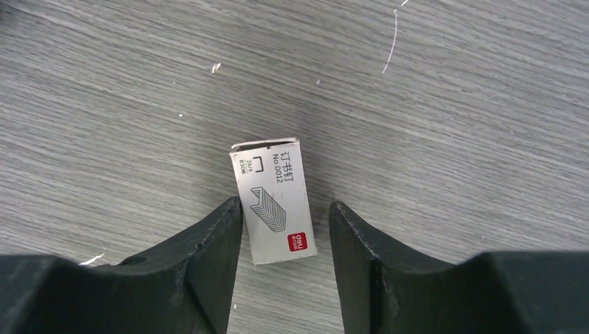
- Can you tell whether the white box at 267,174 is broader than 2 inches? (yes/no)
- No
